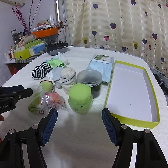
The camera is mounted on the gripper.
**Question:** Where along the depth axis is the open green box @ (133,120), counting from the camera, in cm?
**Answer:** 15.1 cm

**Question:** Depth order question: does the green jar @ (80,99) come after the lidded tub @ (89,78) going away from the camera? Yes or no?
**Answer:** No

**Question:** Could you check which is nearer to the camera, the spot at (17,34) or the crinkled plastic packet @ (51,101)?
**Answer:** The crinkled plastic packet @ (51,101)

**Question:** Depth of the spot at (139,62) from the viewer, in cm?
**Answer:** 44.7 cm

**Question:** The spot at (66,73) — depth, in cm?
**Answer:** 21.5 cm

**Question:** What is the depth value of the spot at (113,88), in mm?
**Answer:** 270 mm

